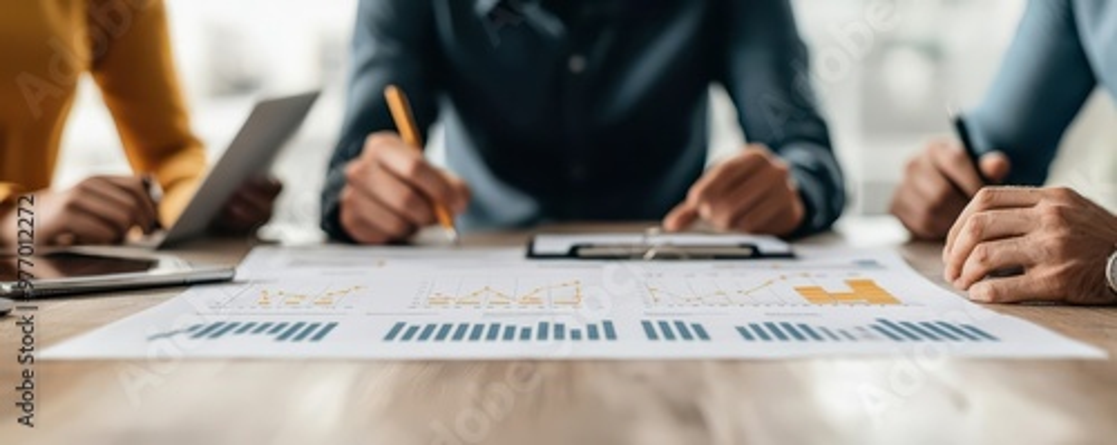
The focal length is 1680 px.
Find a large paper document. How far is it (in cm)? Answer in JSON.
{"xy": [564, 309], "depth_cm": 105.3}
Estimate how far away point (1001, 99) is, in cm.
167.0
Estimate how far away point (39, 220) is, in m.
1.395
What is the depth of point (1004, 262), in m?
1.106
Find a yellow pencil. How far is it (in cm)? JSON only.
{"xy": [416, 141], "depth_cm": 148.5}
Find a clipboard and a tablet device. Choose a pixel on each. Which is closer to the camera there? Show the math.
Clipboard: at (657, 247), depth ≈ 130.4 cm
Tablet device: at (237, 164), depth ≈ 144.5 cm
Depths: 130.4 < 144.5
Closer: clipboard
